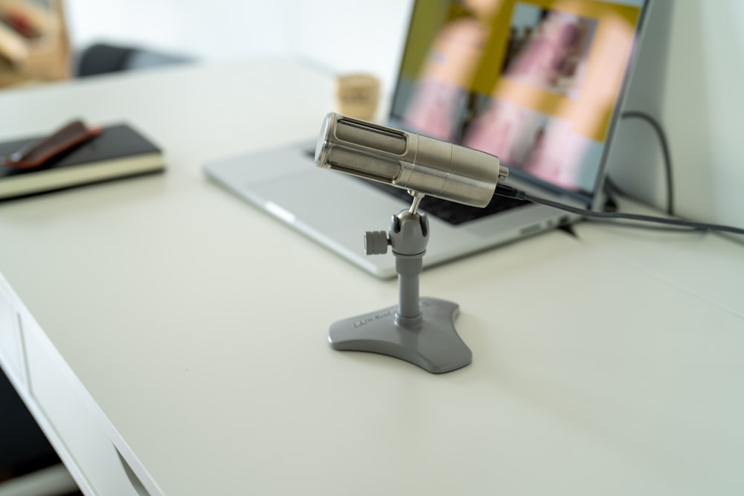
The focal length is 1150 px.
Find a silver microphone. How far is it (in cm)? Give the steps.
Position in the image: (408, 160)
Opposite edges: (318, 139), (504, 179)
Span in pixels = √((504 − 318)² + (179 − 139)²) = 190 px
True span ≈ 12.5 cm
Distance = focal length × true span ÷ span in pixels = 1150 × 12.5 ÷ 190 = 75.7 cm
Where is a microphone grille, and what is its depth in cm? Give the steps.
Position in the image: (364, 164)
Opposite edges: (328, 155), (399, 173)
Span in pixels = √((399 − 328)² + (173 − 155)²) = 73 px
True span ≈ 4.8 cm
Distance = focal length × true span ÷ span in pixels = 1150 × 4.8 ÷ 73 = 75.6 cm
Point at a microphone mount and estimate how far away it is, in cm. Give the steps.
Position in the image: (411, 312)
Opposite edges: (408, 192), (413, 363)
Span in pixels = √((413 − 408)² + (363 − 192)²) = 171 px
True span ≈ 12.2 cm
Distance = focal length × true span ÷ span in pixels = 1150 × 12.2 ÷ 171 = 82.0 cm
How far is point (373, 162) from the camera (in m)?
0.756
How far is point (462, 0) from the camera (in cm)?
112.4
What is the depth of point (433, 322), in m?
0.840
